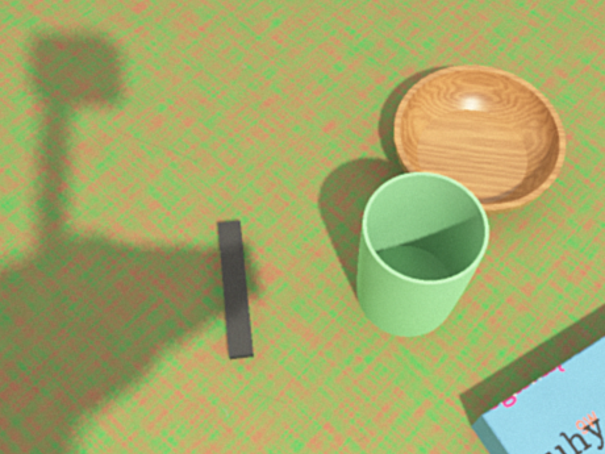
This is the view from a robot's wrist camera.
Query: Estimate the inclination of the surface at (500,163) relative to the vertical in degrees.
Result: 90
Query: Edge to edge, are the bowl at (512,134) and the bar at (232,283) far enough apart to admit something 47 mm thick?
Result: Yes.
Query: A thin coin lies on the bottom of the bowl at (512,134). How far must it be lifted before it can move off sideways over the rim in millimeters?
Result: 23
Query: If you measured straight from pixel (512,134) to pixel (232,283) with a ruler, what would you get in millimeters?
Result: 208
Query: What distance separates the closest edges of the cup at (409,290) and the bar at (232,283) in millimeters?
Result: 64
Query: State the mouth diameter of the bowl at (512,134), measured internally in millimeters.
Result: 100
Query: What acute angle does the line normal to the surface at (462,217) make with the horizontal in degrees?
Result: 1
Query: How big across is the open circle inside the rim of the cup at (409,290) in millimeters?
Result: 60
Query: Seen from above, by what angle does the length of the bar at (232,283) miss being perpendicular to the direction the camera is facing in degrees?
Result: 83
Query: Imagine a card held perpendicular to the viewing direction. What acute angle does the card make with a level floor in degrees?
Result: 28
